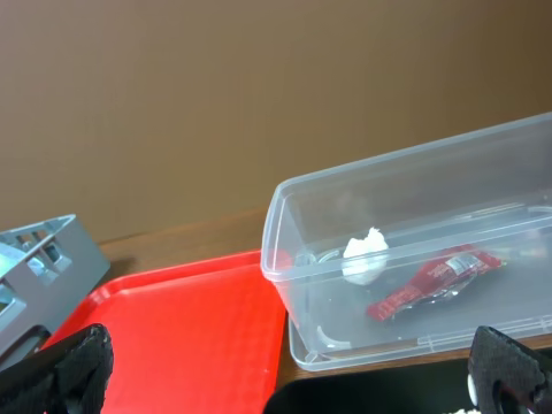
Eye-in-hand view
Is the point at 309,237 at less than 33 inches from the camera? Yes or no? yes
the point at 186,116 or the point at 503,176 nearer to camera the point at 503,176
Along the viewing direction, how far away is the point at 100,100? 23.9 inches
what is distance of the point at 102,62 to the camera 22.8 inches
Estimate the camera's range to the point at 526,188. 15.7 inches
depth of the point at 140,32 21.8 inches
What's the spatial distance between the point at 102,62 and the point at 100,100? 2.4 inches
